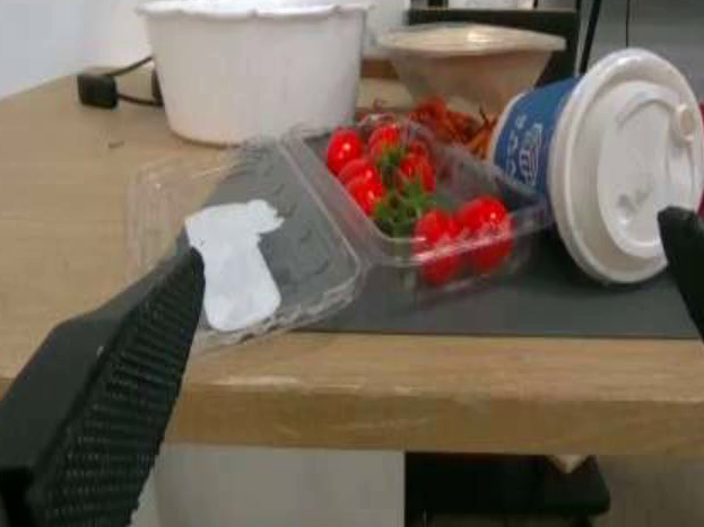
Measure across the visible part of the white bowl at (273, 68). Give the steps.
Real span: about 17.9 cm
Opposite edges: (158, 71), (360, 66)
Span in the image = sqrt((360 - 158)^2 + (71 - 66)^2) = 202 px
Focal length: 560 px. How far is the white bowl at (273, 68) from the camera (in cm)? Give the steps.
Depth = focal length * real span / span in the image = 560 * 17.9 / 202 = 49.6 cm
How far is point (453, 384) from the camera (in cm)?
21.7
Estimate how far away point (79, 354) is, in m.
0.079
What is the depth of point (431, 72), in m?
0.477
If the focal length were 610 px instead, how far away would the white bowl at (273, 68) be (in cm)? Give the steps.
Depth = focal length * real span / span in the image = 610 * 17.9 / 202 = 54.1 cm
